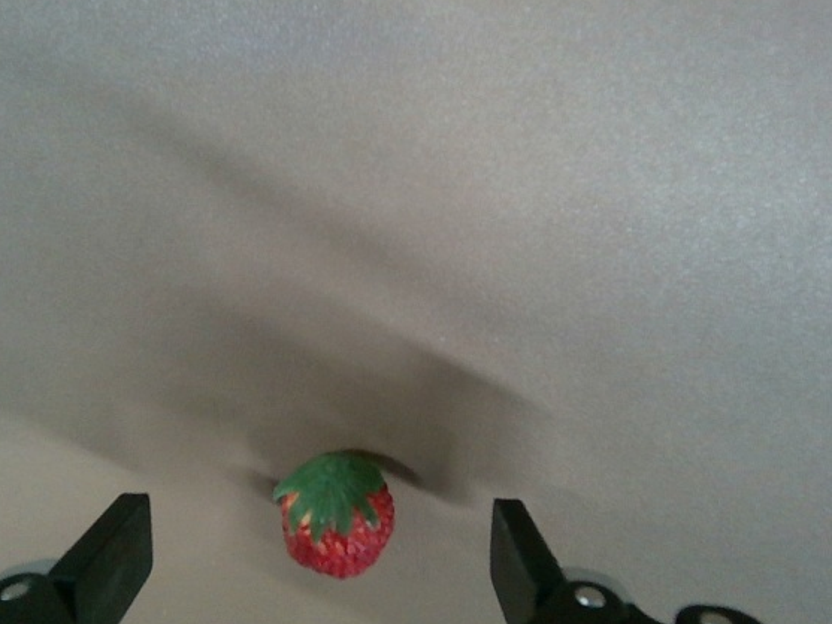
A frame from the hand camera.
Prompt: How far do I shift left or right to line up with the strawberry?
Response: Right by 4 millimeters

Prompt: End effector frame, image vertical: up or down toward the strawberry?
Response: Up

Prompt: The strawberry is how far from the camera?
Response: 152 millimeters

